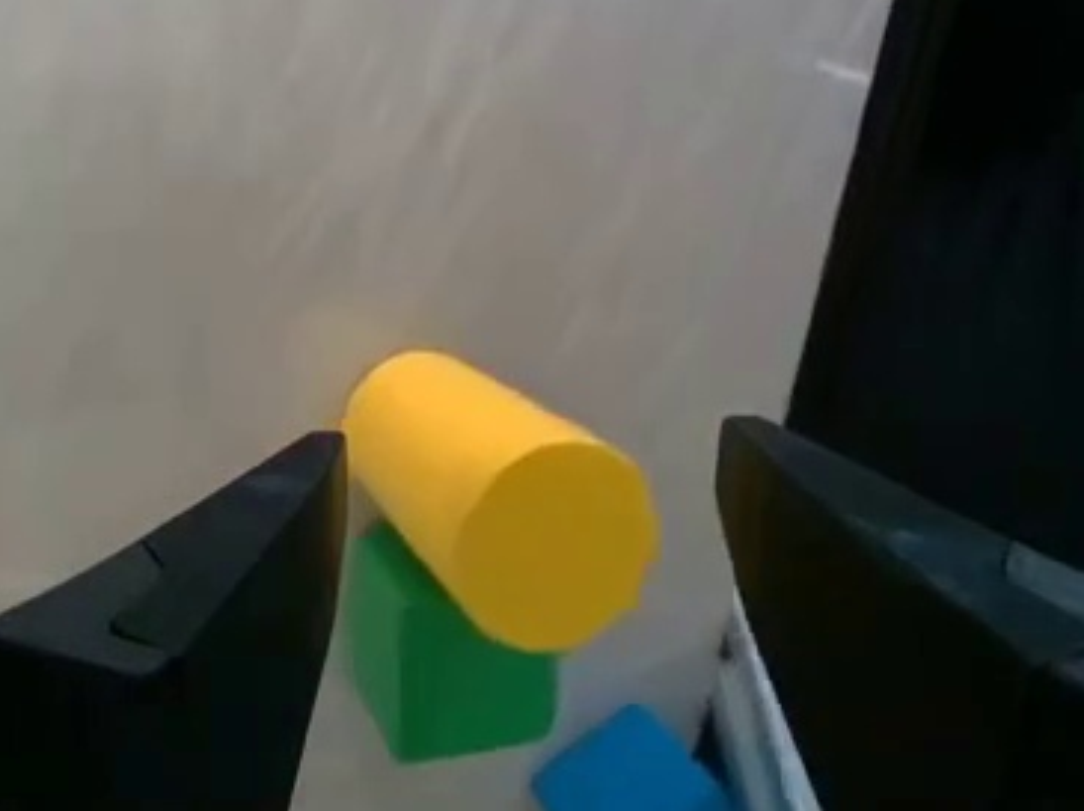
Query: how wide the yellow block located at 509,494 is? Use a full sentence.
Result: A grasp on the yellow block located at 509,494 requires a jaw opening of about 0.028 m.
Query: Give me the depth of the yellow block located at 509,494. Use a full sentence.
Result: The photo places the yellow block located at 509,494 at a depth of 0.129 m.
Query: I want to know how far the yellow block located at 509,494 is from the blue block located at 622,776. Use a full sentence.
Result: The yellow block located at 509,494 and the blue block located at 622,776 are 0.102 m apart.
